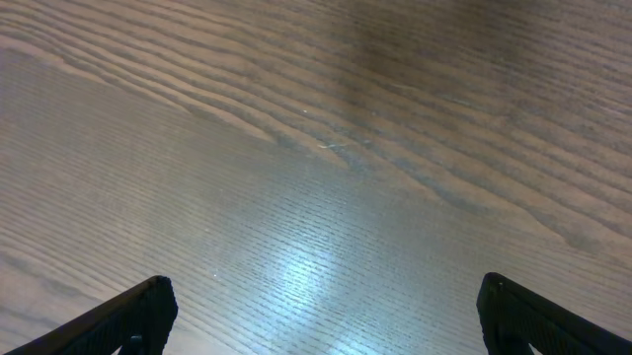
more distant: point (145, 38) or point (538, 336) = point (145, 38)
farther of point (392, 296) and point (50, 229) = point (50, 229)
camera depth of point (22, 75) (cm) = 28.5
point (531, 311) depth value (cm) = 7.2
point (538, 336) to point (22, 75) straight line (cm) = 40.2
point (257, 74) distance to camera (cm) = 24.8
